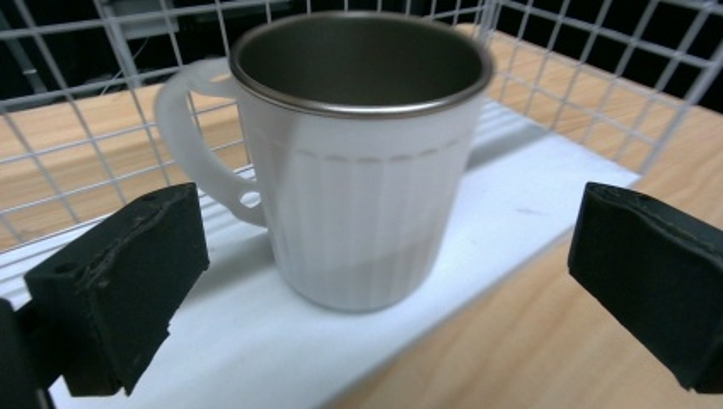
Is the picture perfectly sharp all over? No, the picture looks somewhat soft and blurry in places.
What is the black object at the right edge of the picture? A gripper finger
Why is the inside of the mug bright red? The inside of the mug isn't red; it is a dark metallic grey.
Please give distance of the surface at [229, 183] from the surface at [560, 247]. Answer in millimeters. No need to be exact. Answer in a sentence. My estimate is 196 mm.
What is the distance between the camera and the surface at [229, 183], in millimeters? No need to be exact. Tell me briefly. Approximately 174 mm.
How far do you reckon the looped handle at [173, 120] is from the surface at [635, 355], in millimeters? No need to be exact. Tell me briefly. Best guess: 240 mm.
